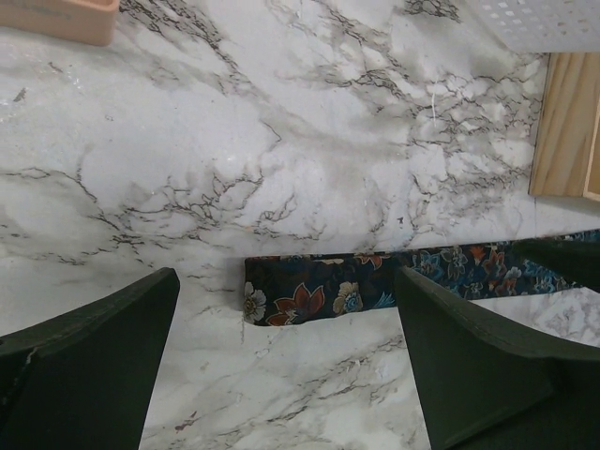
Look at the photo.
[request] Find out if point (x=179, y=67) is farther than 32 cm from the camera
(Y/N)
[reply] N
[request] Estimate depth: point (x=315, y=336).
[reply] 25.5 cm
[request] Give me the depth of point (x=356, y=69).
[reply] 24.8 cm
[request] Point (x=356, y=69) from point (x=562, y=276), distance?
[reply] 18.7 cm
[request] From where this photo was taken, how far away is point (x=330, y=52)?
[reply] 23.6 cm
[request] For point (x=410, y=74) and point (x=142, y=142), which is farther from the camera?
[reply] point (x=410, y=74)
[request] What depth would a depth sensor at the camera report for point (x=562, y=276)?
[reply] 22.7 cm
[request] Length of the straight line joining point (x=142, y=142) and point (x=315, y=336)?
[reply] 16.5 cm
